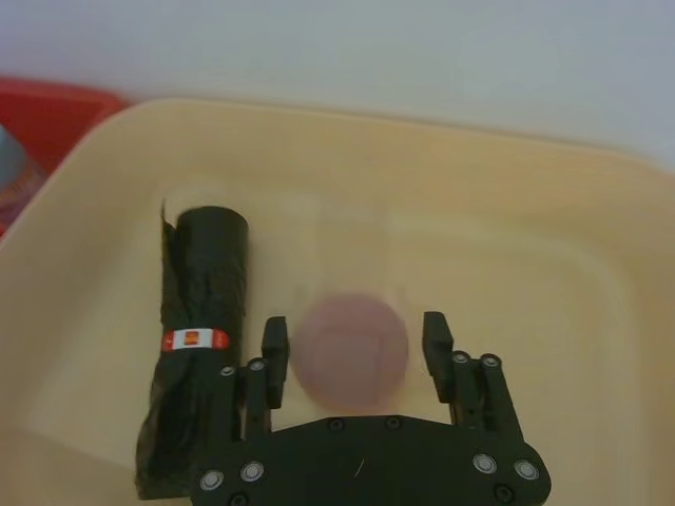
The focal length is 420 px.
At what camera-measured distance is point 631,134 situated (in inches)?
8.72

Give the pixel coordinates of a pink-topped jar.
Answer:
(350, 369)

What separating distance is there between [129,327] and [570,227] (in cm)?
28.9

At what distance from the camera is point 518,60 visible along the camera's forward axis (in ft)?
0.672

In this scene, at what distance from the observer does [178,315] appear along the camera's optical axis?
22.9 cm

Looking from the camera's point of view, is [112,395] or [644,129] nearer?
[644,129]

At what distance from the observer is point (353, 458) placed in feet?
0.343

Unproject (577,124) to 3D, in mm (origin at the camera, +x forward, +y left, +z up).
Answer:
(226, -131, 70)

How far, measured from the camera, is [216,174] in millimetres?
306

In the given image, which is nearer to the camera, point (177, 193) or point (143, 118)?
point (143, 118)

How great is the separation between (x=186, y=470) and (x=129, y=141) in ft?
0.666

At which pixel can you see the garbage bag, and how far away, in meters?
(195, 349), 0.218 meters

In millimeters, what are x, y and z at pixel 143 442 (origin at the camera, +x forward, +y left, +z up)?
(200, 95, -92)

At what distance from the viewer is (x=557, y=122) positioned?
228mm

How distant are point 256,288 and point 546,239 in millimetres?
191

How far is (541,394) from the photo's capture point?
0.738 feet

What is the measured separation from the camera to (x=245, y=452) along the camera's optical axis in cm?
10.9

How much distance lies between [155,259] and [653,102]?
1.013 feet
